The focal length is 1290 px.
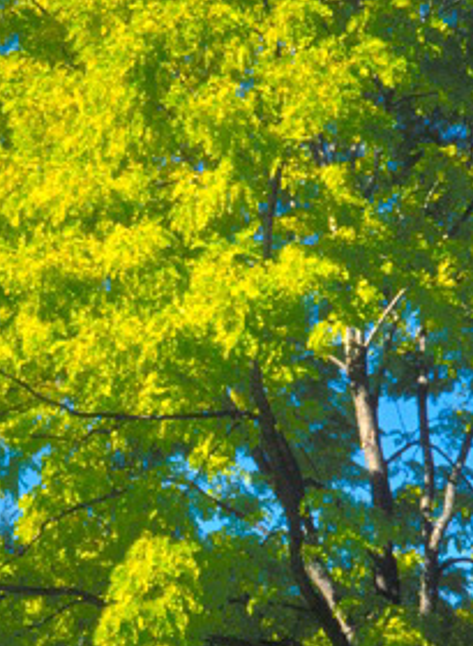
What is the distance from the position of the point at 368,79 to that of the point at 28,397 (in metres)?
3.36

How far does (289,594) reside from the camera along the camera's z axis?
11047mm

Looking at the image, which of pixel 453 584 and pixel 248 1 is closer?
pixel 248 1

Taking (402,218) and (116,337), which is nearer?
(116,337)

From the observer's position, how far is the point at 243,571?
9.56m

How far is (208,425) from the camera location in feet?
30.3

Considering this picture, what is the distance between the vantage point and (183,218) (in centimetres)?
820

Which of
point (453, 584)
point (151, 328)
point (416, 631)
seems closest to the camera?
point (151, 328)

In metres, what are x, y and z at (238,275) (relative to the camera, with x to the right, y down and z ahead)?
(0.01, -0.28, 7.70)

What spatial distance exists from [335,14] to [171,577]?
4980 mm

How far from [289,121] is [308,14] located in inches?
43.3

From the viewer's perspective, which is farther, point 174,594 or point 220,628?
point 220,628

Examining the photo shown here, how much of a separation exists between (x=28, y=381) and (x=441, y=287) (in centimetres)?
306

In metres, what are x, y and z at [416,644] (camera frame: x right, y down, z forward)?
(1.29, 2.30, 9.20)

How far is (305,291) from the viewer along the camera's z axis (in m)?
7.98

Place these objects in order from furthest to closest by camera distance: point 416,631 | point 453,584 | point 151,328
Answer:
point 453,584
point 416,631
point 151,328

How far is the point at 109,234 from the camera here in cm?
834

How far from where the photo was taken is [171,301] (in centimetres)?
783

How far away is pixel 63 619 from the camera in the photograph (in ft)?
31.9

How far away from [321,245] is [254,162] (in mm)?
707

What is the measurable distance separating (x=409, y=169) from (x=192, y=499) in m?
4.08

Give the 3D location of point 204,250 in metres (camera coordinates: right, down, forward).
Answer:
(-0.21, -0.47, 8.44)

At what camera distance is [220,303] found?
7.42 metres
